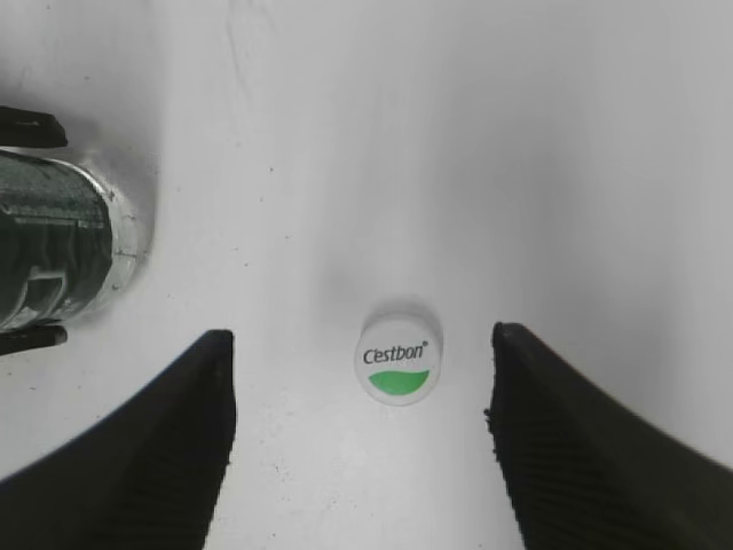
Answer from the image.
Input: left/right distance from the fingertips to the cap at <397, 370>
Give it in centimetres.
Output: 1.3 cm to the right
Input: What's the distance to the cap at <397, 370> from the camera position, in centimetres?
Output: 19.4 cm
